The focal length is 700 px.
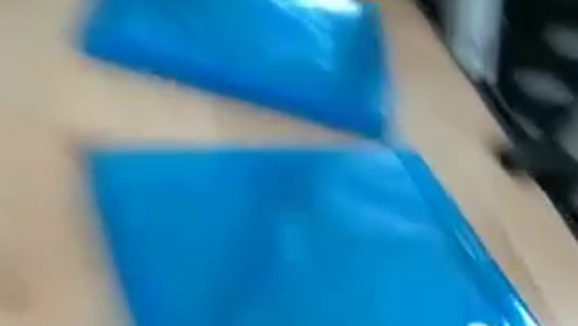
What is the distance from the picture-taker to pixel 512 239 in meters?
0.38

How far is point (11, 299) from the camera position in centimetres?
23.7

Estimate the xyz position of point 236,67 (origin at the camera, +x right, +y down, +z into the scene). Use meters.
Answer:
(-0.031, -0.052, 0.399)

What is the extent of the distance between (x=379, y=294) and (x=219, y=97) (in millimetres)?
145

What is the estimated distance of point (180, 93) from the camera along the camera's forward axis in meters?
0.38

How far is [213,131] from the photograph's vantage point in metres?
0.36

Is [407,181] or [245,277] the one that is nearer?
[245,277]

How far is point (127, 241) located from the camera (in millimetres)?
277

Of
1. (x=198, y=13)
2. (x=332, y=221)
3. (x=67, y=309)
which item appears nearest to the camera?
(x=67, y=309)

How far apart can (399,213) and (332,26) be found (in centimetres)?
17.5

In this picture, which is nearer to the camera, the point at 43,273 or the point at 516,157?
the point at 43,273

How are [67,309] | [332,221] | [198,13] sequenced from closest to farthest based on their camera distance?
[67,309]
[332,221]
[198,13]

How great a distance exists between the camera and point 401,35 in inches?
20.46

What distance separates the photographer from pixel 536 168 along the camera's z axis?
17.25 inches

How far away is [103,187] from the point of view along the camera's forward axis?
297 millimetres

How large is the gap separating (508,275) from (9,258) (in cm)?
23.6

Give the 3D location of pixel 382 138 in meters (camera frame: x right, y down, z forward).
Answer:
(0.050, -0.013, 0.408)

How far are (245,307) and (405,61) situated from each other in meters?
0.27

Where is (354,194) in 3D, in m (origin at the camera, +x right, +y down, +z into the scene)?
(0.030, 0.016, 0.349)

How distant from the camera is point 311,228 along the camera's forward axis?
12.61 inches

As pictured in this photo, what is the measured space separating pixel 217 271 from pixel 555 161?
259 millimetres

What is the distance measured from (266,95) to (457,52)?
19.2 centimetres

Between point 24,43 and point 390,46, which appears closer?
point 24,43
